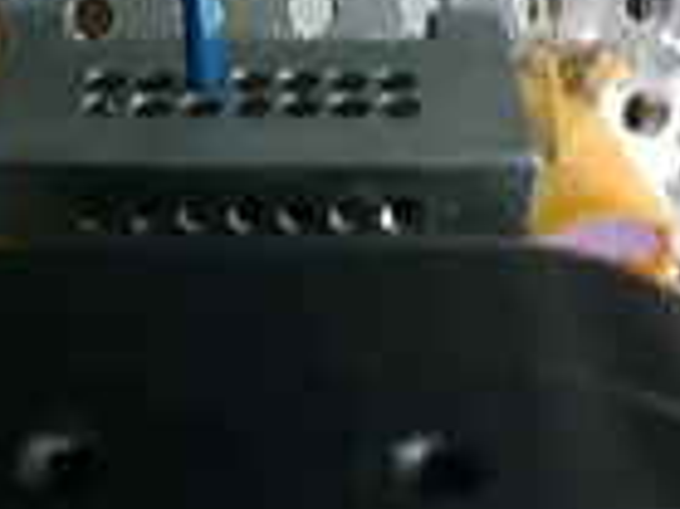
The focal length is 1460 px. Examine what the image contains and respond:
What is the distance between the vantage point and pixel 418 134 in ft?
0.399

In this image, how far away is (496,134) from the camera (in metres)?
0.122

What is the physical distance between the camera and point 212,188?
11.7cm

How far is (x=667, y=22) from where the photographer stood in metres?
0.271

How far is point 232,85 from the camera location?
126 millimetres

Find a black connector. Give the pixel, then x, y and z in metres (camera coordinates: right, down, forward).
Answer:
[247,110], at (-0.008, -0.012, 0.125)

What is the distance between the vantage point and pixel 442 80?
12.9 cm
